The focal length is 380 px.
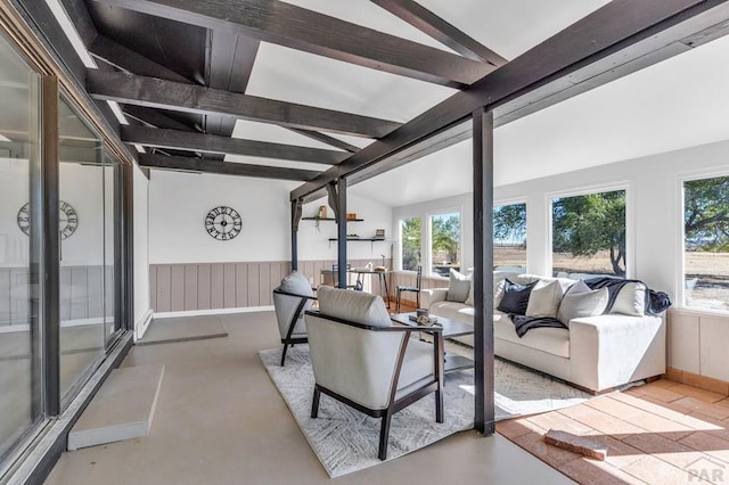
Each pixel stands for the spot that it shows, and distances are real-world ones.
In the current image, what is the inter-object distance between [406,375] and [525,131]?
9.36 feet

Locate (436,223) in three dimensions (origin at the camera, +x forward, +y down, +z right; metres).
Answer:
(7.08, -0.35, 1.36)

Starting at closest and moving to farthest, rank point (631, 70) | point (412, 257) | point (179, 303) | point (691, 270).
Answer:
point (631, 70), point (691, 270), point (179, 303), point (412, 257)

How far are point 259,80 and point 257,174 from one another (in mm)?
2379

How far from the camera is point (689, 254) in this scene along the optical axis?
3.38 metres

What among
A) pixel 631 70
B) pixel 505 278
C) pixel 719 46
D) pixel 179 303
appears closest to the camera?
pixel 631 70

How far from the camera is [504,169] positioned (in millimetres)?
4848

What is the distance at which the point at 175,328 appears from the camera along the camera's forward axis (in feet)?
17.5

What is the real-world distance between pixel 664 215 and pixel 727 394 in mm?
1559

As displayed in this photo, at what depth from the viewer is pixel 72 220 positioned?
253 cm

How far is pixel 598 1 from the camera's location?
6.70ft

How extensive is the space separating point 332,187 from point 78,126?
2.89 m

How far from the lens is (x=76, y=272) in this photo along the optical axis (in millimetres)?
2635

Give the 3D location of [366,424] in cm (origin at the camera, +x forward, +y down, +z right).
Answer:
(253, 122, 1)

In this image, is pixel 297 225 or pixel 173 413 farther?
pixel 297 225

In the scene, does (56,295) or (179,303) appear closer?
(56,295)

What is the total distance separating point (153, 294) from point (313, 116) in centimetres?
470

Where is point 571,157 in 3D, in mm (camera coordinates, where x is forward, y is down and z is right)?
(4086, -918, 2237)

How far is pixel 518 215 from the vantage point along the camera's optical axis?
5320mm

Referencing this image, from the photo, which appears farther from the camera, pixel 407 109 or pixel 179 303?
pixel 179 303

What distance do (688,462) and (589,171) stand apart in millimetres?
3004

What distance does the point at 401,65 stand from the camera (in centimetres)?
216

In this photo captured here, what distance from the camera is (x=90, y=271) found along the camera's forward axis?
298cm
